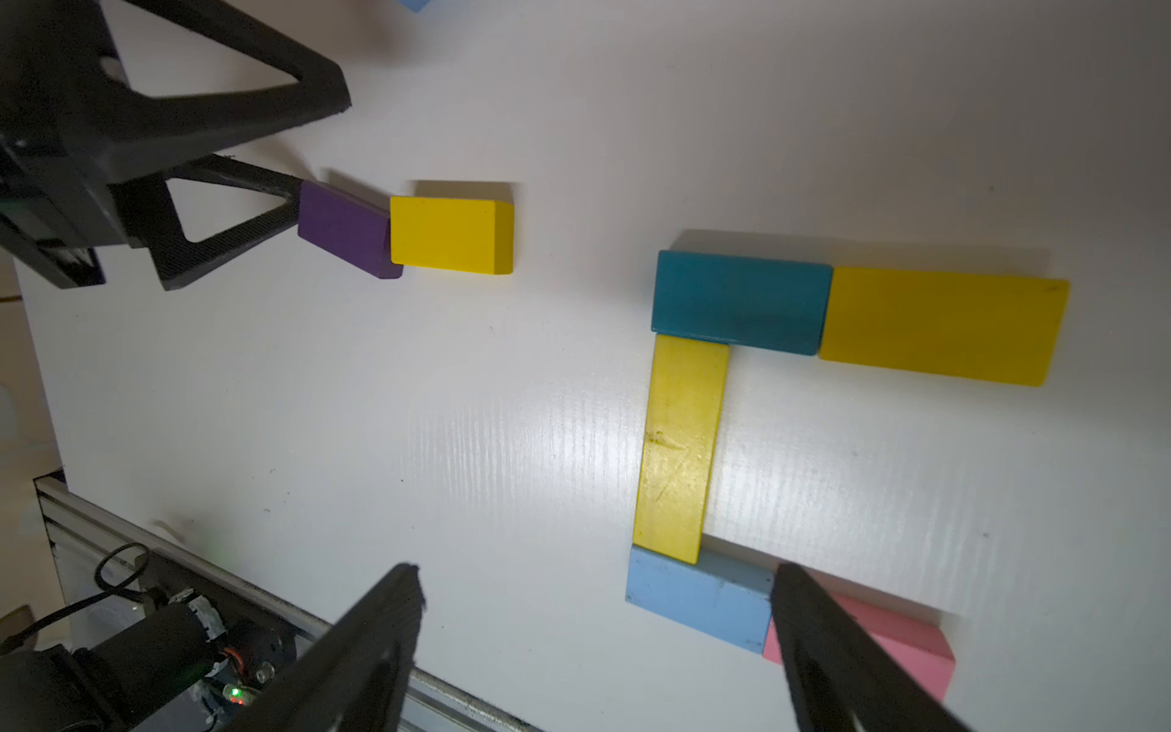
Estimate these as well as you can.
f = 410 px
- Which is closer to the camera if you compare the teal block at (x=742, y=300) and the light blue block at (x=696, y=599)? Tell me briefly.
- The teal block is in front.
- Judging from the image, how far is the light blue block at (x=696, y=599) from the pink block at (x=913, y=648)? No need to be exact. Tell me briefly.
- Straight line: 77 millimetres.
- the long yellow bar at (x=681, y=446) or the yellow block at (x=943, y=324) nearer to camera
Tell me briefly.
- Closer: the yellow block
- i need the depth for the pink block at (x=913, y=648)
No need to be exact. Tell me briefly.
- The depth is 150 millimetres.
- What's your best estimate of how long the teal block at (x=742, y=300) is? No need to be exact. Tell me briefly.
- Maybe 59 millimetres.
